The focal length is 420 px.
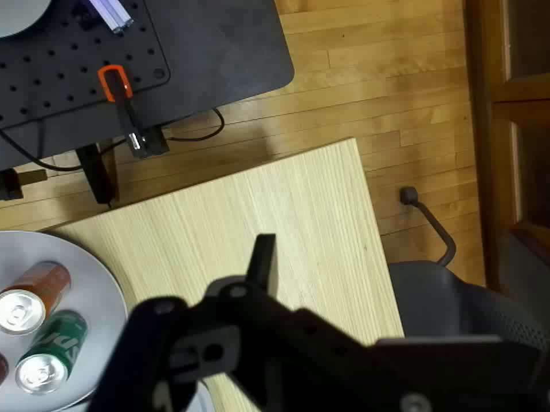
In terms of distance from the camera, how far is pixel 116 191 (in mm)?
1290

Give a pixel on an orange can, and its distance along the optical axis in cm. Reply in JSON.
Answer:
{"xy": [30, 297], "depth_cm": 49.1}

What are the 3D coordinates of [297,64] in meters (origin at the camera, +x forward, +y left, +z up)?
(1.299, -0.069, 0.441)

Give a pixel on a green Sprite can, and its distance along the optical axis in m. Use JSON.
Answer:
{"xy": [52, 352], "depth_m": 0.509}

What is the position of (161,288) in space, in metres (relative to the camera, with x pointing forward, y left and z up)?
(0.622, 0.163, -0.119)

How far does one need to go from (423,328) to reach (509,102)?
725 millimetres

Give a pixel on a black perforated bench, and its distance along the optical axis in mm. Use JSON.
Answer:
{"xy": [216, 52], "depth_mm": 527}

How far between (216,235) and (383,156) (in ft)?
3.045

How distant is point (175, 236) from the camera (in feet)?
2.003

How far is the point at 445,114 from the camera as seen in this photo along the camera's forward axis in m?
1.403

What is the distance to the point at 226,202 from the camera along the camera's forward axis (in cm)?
61.4

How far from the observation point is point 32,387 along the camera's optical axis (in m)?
0.511

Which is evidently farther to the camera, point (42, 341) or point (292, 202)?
point (292, 202)

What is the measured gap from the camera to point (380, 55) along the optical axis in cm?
133.1

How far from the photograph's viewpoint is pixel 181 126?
128.0 centimetres

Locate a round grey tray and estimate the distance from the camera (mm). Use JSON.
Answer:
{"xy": [103, 321], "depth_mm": 611}

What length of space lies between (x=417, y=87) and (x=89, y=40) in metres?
1.133

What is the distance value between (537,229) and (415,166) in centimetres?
43.0

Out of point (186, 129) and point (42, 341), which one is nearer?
point (42, 341)

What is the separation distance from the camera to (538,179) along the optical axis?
1.164m

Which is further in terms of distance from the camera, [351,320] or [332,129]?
[332,129]
